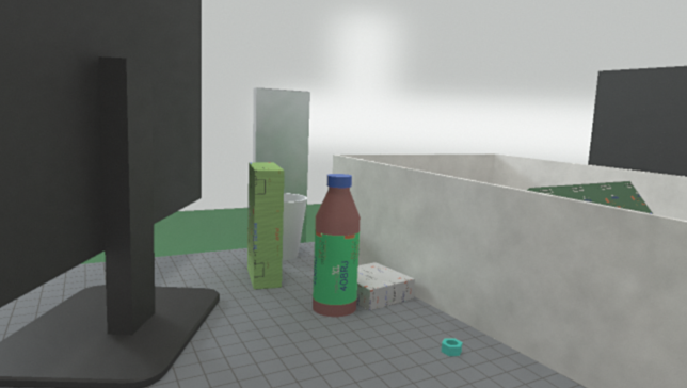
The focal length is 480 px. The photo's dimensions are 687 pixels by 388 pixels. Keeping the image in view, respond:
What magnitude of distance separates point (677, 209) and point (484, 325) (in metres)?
0.410

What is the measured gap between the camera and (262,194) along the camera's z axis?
2.097 feet

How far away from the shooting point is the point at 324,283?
1.882ft

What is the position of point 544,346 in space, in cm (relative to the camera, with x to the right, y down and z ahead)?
(20.1, 15.3, 47.4)

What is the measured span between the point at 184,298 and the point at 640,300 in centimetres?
48.5

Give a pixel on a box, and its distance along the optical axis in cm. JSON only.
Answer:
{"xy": [265, 224], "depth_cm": 64.7}

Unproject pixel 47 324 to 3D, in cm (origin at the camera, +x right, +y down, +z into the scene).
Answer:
(-30.3, 13.4, 51.8)

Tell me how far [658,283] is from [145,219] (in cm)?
48.1

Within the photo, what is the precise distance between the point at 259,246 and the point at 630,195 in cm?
49.0

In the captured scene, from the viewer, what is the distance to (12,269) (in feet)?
1.181

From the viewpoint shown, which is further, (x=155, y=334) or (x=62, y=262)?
(x=155, y=334)

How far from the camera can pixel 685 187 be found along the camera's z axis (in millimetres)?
700

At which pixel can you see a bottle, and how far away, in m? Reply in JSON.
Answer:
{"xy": [336, 249], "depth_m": 0.564}

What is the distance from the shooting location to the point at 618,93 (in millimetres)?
1169

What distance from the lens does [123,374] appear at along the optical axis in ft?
1.399

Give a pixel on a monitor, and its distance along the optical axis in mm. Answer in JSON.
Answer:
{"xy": [58, 146], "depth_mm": 405}

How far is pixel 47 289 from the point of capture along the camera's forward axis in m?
0.640

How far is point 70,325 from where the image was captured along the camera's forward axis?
0.517 m
